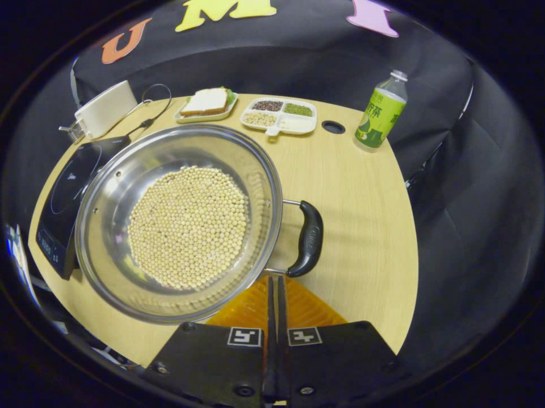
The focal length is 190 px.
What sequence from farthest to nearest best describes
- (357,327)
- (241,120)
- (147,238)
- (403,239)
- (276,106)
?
(276,106)
(241,120)
(403,239)
(147,238)
(357,327)

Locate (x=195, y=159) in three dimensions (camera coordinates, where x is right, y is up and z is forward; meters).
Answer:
(-0.116, 0.077, 0.252)

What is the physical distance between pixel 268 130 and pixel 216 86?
43.2cm

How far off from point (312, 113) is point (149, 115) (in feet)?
1.596

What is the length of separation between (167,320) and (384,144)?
51.2cm

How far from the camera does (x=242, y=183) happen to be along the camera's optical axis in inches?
9.25

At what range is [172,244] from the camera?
0.205m

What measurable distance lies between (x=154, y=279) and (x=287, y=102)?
505mm

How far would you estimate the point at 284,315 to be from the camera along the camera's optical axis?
0.085 metres

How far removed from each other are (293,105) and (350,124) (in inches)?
6.13

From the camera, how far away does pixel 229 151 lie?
22.9 centimetres

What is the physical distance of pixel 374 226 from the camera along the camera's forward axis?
0.796 ft

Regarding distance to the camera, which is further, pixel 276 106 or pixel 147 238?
pixel 276 106

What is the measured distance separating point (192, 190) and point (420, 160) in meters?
0.902

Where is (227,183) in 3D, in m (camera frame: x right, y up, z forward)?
(-0.061, 0.032, 0.244)

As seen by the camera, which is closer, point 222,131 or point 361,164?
point 222,131

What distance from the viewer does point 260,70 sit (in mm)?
460

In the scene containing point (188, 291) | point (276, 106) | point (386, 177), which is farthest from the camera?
point (276, 106)

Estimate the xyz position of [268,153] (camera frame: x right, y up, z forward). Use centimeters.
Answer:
(-0.8, 10.4, 31.8)

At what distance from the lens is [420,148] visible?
0.560 m

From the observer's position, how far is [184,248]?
0.203 metres

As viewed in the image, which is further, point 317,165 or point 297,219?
point 317,165

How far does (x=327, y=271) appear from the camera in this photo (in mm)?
208
